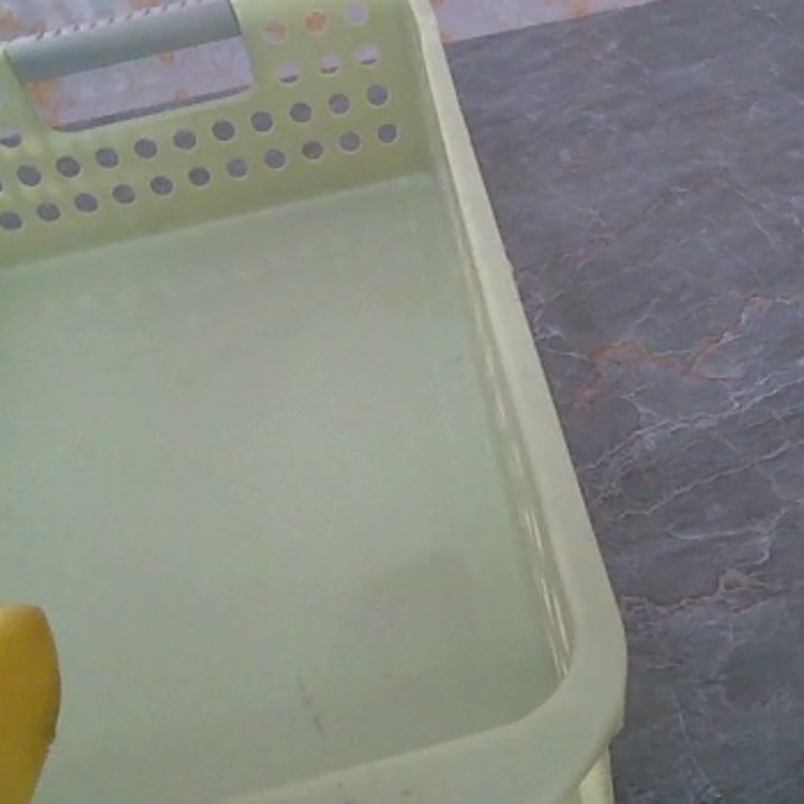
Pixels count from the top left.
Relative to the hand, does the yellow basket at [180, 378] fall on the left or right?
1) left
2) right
1
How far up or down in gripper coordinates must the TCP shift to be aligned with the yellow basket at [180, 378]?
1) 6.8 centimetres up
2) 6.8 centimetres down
2
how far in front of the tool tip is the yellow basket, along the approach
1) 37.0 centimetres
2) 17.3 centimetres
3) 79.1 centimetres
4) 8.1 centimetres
2
